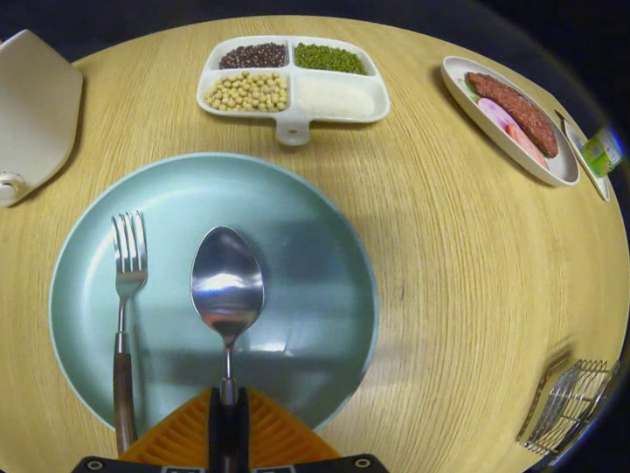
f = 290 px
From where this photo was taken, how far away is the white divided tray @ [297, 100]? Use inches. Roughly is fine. I'd estimate 8 in.
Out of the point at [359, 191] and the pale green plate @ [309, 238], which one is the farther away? The point at [359, 191].
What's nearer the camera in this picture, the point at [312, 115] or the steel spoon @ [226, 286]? The steel spoon @ [226, 286] is closest.
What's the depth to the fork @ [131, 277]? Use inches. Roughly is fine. Close to 6 in.
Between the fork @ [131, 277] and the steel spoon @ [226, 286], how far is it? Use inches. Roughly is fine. Estimated: 3 in.
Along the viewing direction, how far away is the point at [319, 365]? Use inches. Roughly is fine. I'd say 6 in.
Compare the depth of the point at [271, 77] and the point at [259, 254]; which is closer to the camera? The point at [259, 254] is closer to the camera.
